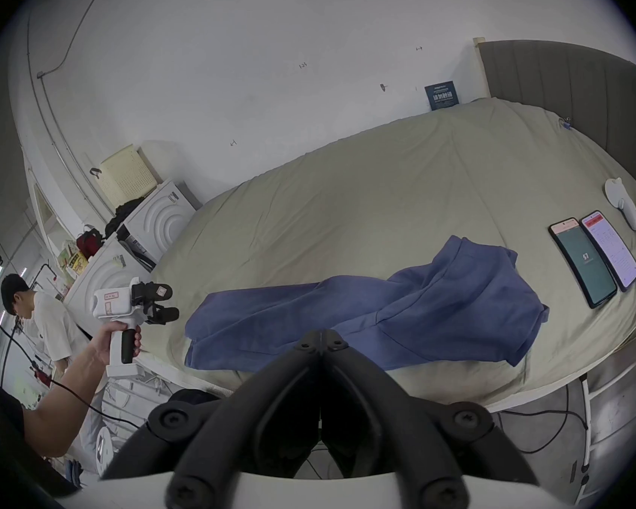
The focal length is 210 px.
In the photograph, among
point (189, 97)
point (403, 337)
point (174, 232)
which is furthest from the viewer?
point (174, 232)

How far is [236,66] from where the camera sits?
2.740 ft

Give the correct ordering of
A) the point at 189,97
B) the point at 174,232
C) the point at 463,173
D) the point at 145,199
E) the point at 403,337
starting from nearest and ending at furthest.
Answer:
1. the point at 403,337
2. the point at 463,173
3. the point at 189,97
4. the point at 145,199
5. the point at 174,232

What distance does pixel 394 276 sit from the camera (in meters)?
0.31

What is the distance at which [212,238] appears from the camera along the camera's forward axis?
0.82m

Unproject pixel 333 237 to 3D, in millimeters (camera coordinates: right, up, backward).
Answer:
(35, 37, -464)

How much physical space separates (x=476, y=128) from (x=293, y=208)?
0.68m

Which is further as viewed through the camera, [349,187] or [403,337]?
[349,187]

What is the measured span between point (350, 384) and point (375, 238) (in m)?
0.36

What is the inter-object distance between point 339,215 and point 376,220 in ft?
0.35

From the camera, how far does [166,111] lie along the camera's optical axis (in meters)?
1.04

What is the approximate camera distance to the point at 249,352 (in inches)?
13.12

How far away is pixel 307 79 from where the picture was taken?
87.9 centimetres

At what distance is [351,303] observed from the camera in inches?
12.43

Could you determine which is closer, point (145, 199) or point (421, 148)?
point (421, 148)

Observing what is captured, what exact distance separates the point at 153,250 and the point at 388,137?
1491 mm

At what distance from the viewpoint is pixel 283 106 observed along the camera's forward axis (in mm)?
1005

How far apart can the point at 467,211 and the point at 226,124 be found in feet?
4.55

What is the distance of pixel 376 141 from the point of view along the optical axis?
0.78m

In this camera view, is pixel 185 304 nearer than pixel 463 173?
No

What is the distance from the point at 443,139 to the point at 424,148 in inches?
3.30

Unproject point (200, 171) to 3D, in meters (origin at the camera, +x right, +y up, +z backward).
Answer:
(-0.906, 0.625, -1.397)

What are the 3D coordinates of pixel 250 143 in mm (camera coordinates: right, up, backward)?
(-437, 705, -1198)
